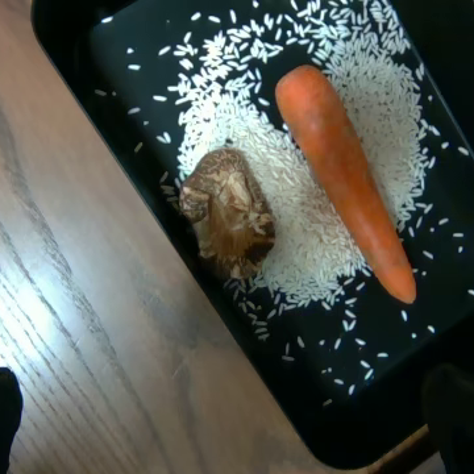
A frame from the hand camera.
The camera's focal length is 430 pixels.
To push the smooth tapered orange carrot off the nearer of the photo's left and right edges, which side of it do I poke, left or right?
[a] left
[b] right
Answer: a
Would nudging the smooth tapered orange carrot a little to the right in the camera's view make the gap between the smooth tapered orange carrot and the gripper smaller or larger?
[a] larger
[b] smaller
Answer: a
